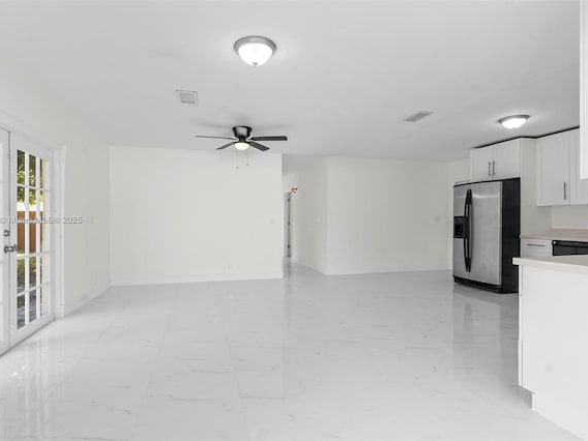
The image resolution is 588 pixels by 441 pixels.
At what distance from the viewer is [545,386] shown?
210 centimetres

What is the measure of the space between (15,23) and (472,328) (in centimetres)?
461

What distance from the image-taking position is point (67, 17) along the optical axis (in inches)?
87.5

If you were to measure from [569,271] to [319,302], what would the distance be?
126 inches

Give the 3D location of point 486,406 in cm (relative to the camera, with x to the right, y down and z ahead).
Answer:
(115, 112, 221)

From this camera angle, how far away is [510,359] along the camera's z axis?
295cm

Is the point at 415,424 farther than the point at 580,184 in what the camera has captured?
No

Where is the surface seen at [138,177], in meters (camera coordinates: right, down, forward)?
(-2.67, -0.74, 6.07)

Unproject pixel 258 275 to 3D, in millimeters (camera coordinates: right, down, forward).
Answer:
(-671, 1032, 6698)

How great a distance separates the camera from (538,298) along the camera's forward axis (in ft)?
7.03

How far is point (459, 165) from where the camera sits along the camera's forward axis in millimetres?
7645

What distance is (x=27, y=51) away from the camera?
8.71ft

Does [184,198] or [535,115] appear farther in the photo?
[184,198]

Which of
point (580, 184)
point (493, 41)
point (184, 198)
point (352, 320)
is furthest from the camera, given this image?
point (184, 198)

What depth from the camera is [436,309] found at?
4563 millimetres

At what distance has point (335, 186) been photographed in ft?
23.9

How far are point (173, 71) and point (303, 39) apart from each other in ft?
4.02

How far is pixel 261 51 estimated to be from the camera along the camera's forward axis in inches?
101

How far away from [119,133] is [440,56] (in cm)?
429

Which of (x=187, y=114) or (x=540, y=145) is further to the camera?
(x=540, y=145)

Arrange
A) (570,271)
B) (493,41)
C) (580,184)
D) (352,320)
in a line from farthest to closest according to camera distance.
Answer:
(580,184)
(352,320)
(493,41)
(570,271)

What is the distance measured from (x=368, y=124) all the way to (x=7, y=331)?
4502 mm

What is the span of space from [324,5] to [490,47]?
1374 mm
